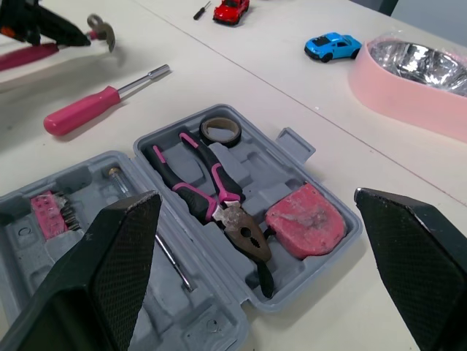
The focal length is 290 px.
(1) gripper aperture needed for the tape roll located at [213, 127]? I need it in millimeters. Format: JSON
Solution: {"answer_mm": 45}
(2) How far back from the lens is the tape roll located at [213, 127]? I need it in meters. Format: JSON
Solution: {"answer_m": 0.314}
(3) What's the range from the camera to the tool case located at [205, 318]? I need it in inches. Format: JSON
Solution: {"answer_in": 7.6}
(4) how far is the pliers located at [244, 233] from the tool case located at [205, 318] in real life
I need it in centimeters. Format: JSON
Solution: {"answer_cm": 7.0}
